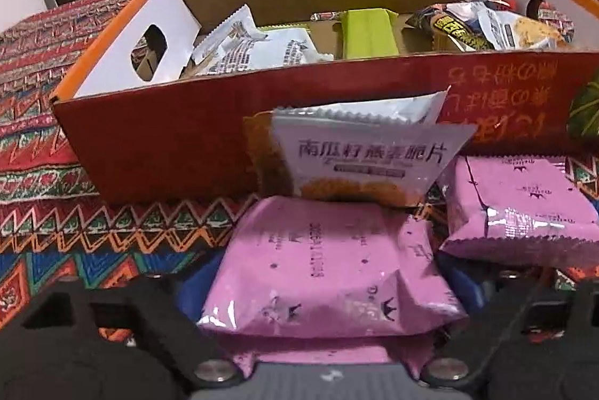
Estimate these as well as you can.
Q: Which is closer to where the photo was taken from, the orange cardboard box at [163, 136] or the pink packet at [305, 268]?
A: the pink packet
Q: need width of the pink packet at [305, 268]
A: 7.1 cm
